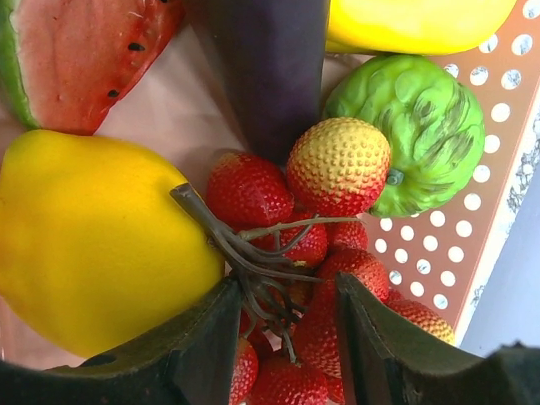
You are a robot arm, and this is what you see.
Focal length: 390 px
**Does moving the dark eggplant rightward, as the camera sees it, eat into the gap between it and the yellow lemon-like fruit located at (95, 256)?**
no

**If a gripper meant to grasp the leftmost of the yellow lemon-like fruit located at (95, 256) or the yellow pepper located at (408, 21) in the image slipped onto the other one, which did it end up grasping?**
the yellow pepper

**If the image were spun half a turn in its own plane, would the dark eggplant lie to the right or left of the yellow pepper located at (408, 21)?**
right

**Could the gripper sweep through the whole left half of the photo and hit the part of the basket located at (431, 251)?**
no

